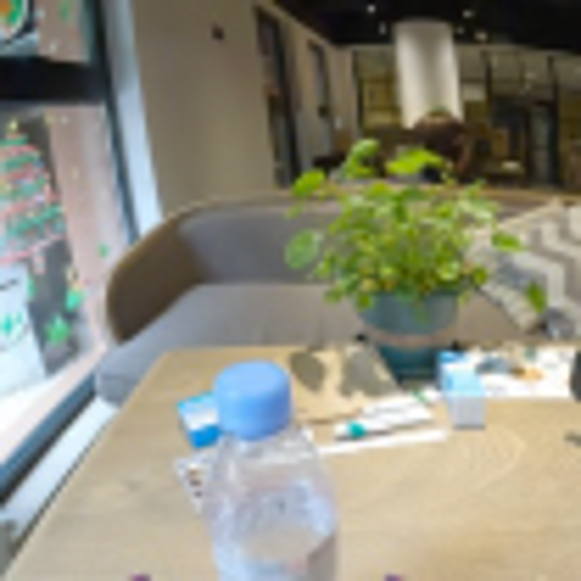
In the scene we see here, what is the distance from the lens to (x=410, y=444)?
0.487 metres

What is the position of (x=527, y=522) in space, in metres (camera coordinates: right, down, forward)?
(0.213, 0.191, 0.357)

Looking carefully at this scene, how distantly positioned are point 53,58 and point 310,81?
408.6 centimetres

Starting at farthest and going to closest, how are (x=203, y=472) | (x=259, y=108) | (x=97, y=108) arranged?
(x=259, y=108) > (x=97, y=108) > (x=203, y=472)

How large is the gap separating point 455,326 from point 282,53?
4.418 m

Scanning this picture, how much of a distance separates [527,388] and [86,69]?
5.681ft

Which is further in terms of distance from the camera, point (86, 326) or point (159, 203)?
point (159, 203)

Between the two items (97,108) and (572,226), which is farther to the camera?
(97,108)

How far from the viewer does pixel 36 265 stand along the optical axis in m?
1.315

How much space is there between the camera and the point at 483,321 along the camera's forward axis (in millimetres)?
1323

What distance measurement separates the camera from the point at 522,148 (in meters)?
5.698

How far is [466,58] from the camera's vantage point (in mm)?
5531

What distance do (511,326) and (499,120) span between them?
5.417 meters

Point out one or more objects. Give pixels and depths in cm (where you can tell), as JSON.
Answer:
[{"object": "potted green plant", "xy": [393, 254], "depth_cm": 57.1}, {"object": "light wooden table", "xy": [483, 561], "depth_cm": 32.4}, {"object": "clear plastic water bottle", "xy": [265, 516]}]

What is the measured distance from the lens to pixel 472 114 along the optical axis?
574.6cm

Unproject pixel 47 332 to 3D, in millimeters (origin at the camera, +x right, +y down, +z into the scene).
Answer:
(-731, 98, 1346)

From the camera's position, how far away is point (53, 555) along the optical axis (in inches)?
14.18

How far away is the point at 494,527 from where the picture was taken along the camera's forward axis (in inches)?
14.08
